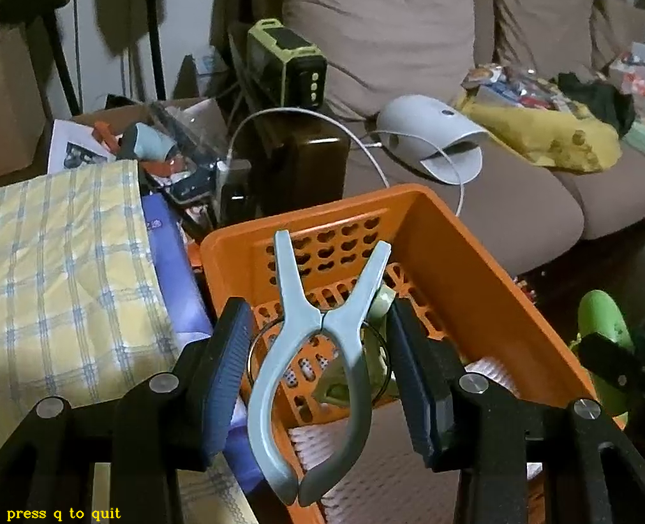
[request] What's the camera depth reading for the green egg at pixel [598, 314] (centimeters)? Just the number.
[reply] 17.4
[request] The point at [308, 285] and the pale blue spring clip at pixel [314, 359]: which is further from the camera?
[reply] point at [308, 285]
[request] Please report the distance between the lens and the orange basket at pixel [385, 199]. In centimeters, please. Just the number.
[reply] 38.5
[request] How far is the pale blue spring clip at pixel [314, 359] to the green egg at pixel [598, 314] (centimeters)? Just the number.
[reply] 23.8
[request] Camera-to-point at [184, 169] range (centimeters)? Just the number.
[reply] 60.8
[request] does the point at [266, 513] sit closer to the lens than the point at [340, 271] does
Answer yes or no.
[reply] yes
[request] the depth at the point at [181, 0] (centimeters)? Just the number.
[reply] 82.0
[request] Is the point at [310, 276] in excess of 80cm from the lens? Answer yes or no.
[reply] no
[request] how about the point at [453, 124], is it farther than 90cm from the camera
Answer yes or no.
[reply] no
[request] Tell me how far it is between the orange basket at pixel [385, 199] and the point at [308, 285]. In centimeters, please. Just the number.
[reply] 11.6
